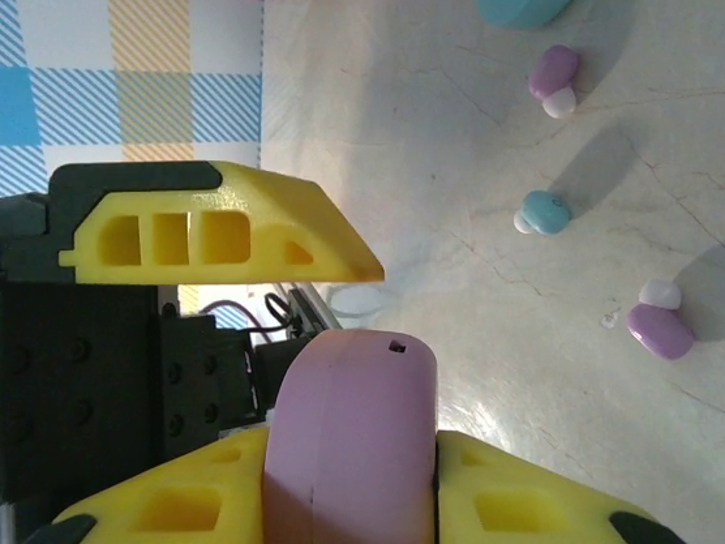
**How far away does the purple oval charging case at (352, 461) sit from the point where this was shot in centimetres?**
7.3 cm

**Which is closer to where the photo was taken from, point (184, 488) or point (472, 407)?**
point (184, 488)

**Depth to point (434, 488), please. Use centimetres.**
7.3 cm

